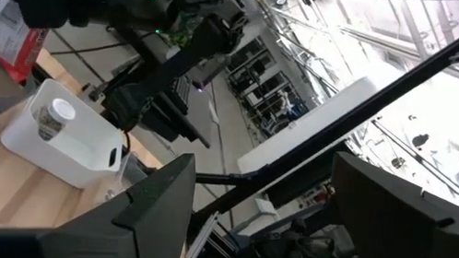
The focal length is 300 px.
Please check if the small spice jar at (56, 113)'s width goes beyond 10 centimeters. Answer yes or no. No
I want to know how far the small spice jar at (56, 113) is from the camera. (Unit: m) That's 0.486 meters.
